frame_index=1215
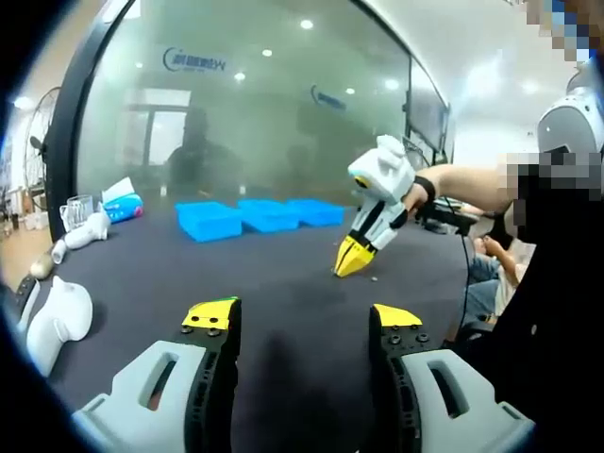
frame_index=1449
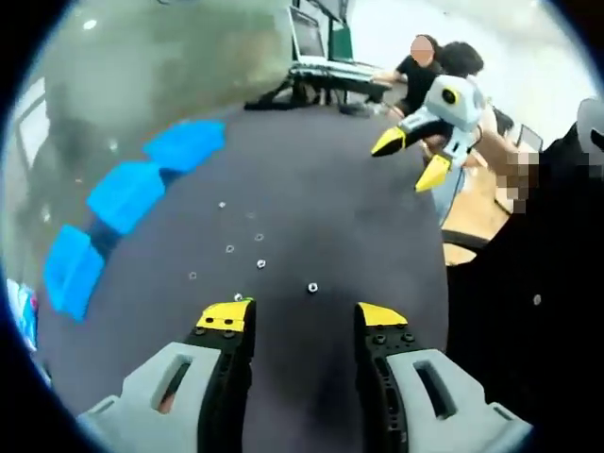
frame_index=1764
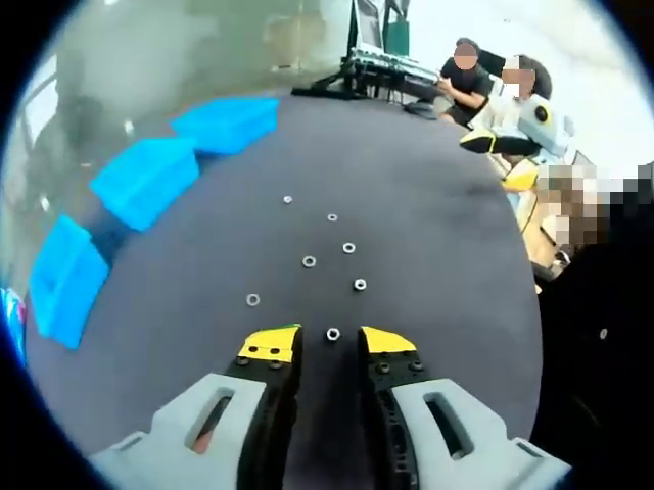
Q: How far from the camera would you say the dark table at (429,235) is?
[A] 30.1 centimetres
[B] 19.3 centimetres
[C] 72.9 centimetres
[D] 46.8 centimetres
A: B
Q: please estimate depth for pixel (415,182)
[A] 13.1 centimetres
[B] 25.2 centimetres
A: B
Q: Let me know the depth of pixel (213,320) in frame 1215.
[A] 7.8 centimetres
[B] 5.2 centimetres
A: A
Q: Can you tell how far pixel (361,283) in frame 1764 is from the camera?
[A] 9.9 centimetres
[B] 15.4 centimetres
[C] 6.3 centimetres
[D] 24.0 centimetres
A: B
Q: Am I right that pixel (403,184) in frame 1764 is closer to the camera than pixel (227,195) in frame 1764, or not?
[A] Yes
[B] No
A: B
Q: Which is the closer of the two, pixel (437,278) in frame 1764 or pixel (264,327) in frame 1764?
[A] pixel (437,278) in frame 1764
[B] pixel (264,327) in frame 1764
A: B
